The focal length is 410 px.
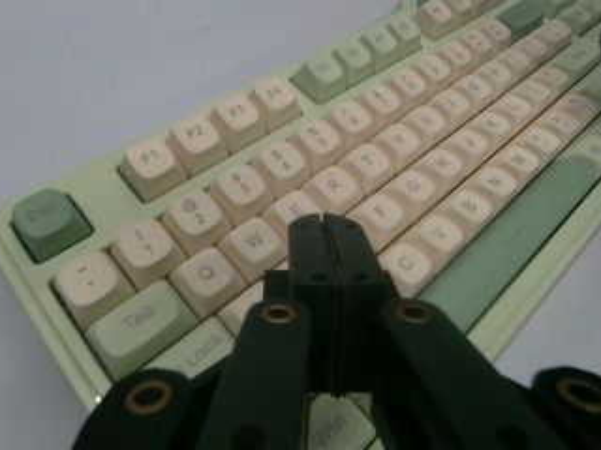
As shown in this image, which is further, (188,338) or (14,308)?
(14,308)

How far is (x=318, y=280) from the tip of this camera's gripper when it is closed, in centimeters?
3.7

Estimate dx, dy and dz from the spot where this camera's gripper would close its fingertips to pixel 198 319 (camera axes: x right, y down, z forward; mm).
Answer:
(-34, 21, 8)

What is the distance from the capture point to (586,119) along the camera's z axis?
0.195 meters

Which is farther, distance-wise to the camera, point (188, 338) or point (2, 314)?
point (2, 314)

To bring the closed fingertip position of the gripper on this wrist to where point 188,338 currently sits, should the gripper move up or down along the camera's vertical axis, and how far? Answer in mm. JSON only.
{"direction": "down", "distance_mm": 25}

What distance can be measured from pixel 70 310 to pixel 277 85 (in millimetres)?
113

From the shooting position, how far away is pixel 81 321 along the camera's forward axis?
113 millimetres

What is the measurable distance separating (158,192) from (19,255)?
4.7 cm

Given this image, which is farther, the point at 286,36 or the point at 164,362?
the point at 286,36

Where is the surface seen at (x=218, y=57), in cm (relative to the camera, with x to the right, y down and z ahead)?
(-4.8, -9.9, 23.6)

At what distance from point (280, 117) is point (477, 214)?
0.084m

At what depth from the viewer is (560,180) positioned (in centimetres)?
16.9

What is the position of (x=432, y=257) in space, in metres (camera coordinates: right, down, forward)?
(0.044, 0.011, 0.140)

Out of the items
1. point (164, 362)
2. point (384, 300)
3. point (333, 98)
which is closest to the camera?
point (384, 300)

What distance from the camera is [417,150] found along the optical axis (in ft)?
0.554

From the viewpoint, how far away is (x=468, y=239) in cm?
14.8

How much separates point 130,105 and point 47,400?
0.469 feet

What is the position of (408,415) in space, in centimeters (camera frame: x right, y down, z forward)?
(1.7, 3.0, 6.4)

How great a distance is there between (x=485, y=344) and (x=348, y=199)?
2.55 inches

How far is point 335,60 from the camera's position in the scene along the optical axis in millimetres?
181

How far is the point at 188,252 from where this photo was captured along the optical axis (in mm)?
131

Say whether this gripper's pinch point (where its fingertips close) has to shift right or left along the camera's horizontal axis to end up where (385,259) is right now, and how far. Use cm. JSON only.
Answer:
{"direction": "right", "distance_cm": 2.5}

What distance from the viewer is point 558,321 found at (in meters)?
0.165

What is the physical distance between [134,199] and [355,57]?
0.382ft

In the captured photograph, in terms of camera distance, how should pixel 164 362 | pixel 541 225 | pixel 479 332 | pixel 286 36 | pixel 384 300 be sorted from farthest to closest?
pixel 286 36 → pixel 541 225 → pixel 479 332 → pixel 164 362 → pixel 384 300

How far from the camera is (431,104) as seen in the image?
18.4 centimetres
